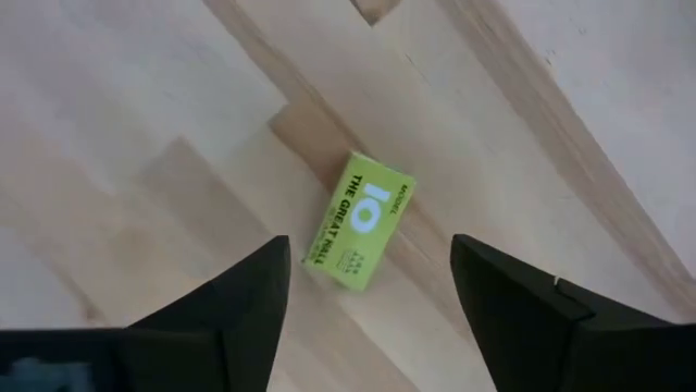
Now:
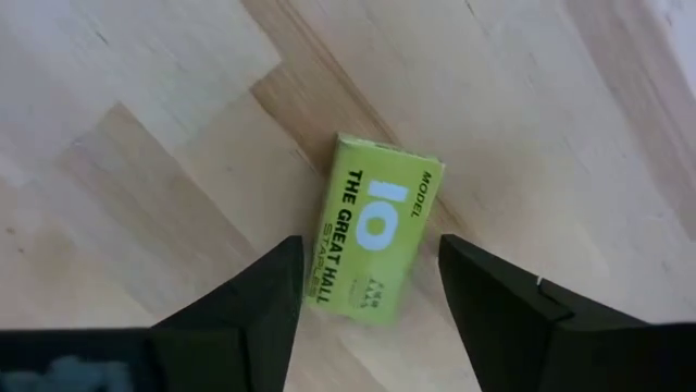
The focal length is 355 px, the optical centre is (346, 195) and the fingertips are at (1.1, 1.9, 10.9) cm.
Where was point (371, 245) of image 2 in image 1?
[360, 228]
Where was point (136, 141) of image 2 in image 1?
[192, 162]
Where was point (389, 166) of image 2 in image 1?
[381, 175]
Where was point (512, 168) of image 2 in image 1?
[456, 172]
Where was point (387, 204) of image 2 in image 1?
[375, 201]
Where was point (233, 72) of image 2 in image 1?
[255, 112]
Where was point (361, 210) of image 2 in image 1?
[356, 203]
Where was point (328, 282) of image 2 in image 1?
[325, 250]
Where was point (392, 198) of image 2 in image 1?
[379, 198]
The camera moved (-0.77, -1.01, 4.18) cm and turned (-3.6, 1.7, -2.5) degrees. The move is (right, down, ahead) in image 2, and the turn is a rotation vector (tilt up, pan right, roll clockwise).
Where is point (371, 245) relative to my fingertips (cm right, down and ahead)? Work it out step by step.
In image 1: (360, 228)
Lens distortion: small
Corrected for the turn = (360, 228) rotated by (3.6, -1.7, 2.5) degrees = (348, 206)
Shift in y = 206 - 245 = -39 px
Pixels from centre = 206 - 195 = 11 px
Depth = (focal length * move down - pixels from centre * move ahead) / shift = (355 * (-1.01) - 11 * 4.18) / (-39) = (-358.55 - 45.98) / (-39) = -404.53 / (-39) = 10.4 cm
Right of the camera = (x - centre x) * depth / focal length = (371 - 346) * 10.4 / 355 = 0.7 cm
Down from the camera = (y - centre y) * depth / focal length = (245 - 195) * 10.4 / 355 = 1.5 cm
From the fingertips = (right, down, depth) - fingertips = (0.7, 1.5, 10.4) - (1.1, 1.9, 10.9) = (-0.4, -0.4, -0.5) cm
Between the fingers? yes
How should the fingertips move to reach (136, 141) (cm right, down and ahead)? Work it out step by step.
In image 1: (192, 162)
Lens distortion: small
Corrected for the turn = (192, 162) rotated by (3.6, -1.7, 2.5) degrees = (180, 132)
Shift in x = 180 - 136 = 44 px
Pixels from centre = 180 - 346 = -166 px
Depth = (focal length * move right - pixels from centre * move ahead) / shift = (355 * (-0.77) - (-166) * 4.18) / 44 = (-273.35 - (-693.88)) / 44 = 420.53 / 44 = 9.6 cm
Right of the camera = (x - centre x) * depth / focal length = (136 - 346) * 9.6 / 355 = -5.7 cm
Down from the camera = (y - centre y) * depth / focal length = (141 - 195) * 9.6 / 355 = -1.5 cm
From the fingertips = (right, down, depth) - fingertips = (-5.7, -1.5, 9.6) - (1.1, 1.9, 10.9) = (-6.8, -3.4, -1.3) cm
Between the fingers? no
